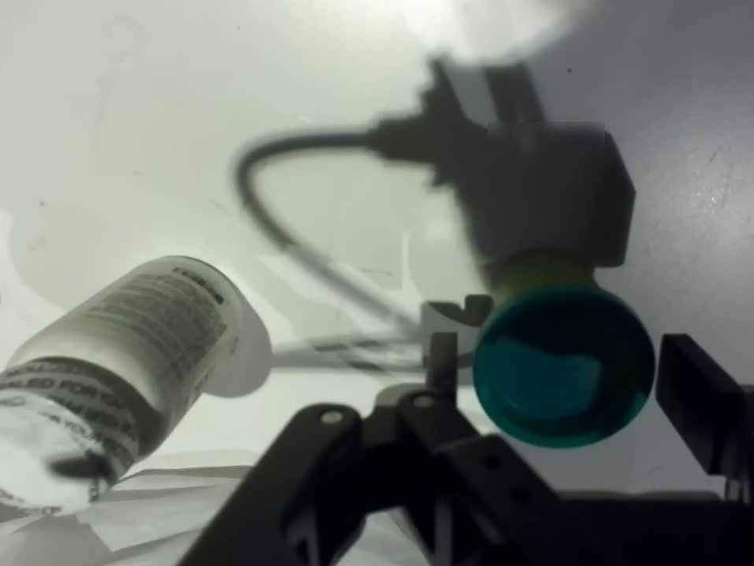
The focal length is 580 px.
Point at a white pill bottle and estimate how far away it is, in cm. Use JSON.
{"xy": [130, 347], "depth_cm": 16.0}
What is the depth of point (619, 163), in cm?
19.0
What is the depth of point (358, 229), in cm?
20.4
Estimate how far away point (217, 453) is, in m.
0.25
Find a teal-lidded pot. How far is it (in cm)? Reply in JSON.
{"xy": [564, 365], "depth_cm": 16.2}
